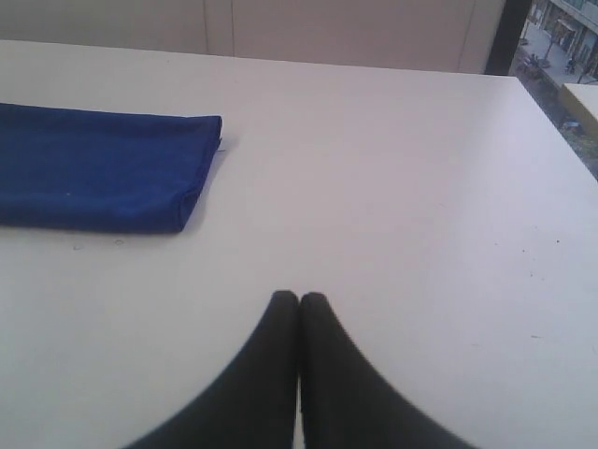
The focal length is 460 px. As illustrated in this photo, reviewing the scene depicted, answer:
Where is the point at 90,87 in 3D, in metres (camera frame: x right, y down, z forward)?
(-0.267, -0.151, 0.598)

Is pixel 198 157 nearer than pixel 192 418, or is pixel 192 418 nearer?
pixel 192 418

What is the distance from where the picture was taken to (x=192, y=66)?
673mm

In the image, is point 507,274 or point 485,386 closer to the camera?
point 485,386

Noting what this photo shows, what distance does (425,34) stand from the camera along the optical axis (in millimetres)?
950

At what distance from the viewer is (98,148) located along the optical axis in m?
0.460

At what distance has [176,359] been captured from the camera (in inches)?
11.22

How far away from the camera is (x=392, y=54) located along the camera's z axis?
0.967 metres

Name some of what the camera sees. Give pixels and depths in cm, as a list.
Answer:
- pale ledge (584,98): 65.3 cm
- blue towel (98,166): 43.6 cm

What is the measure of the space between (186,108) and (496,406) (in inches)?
17.77

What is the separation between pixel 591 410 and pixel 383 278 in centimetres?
14.6

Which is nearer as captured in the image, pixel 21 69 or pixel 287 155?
pixel 287 155

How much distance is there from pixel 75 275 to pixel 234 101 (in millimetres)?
318

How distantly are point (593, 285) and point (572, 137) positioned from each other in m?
0.267

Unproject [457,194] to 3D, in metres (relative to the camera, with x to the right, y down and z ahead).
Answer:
(0.152, -0.010, 0.439)

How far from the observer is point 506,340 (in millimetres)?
306

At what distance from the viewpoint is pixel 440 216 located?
1.347ft

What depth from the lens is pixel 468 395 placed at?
10.77 inches
